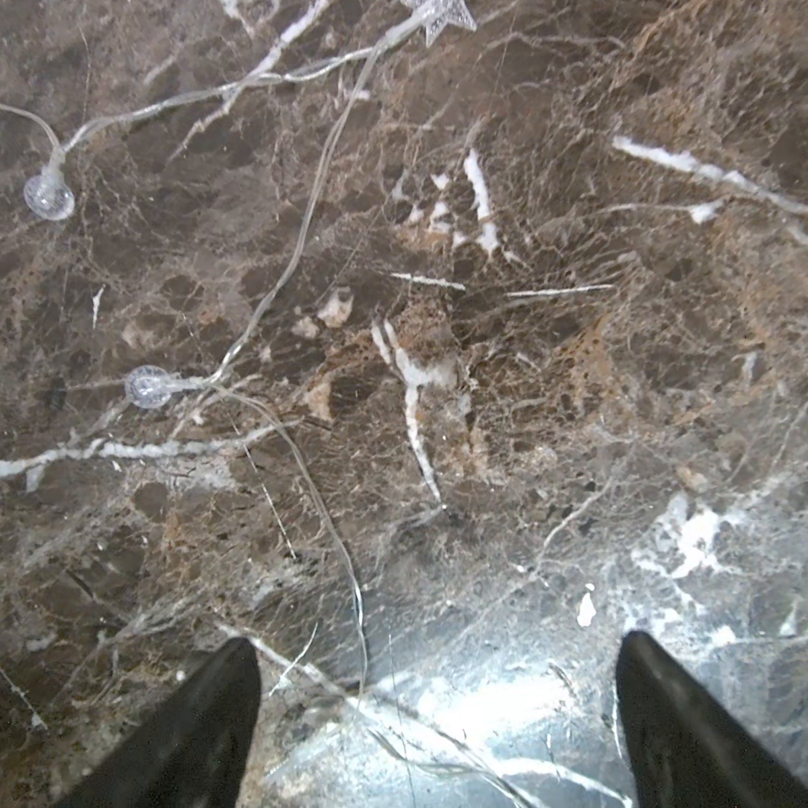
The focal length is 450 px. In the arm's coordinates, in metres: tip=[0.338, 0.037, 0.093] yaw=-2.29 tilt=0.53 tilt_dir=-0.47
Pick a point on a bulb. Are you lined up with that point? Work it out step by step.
Bulb: at (46, 194)
Where the gripper would land: (470, 551)
Error right in the image ≈ -0.192 m
Error up in the image ≈ 0.142 m
Image right, in the arm's axes = (cos(yaw), sin(yaw)) = (cos(-2.29), sin(-2.29)) = (-0.659, -0.752)
Image up, in the arm's axes = (-sin(yaw), cos(yaw)) = (0.752, -0.659)
Move = error right · image right + error up · image up = -0.192 · (-0.659, -0.752) + 0.142 · (0.752, -0.659) = (0.233, 0.051) m
New position = tip + move = (0.338, 0.037) + (0.233, 0.051) = (0.571, 0.088) m
Distance to move = √(0.233² + 0.051²) = 0.239 m
Lined up (within 0.02 m)? 0.239 ≥ 0.02, so no
